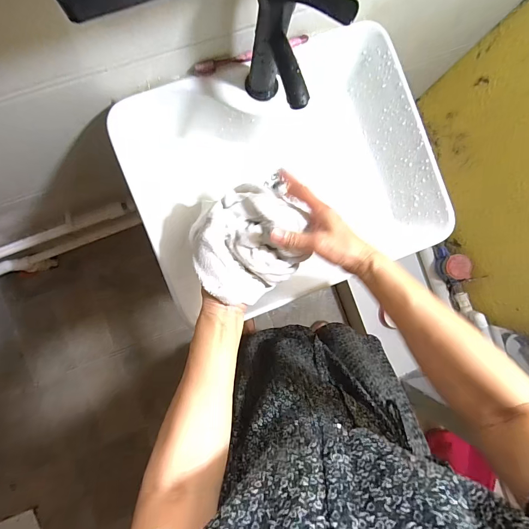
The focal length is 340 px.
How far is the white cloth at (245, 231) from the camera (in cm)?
46.4
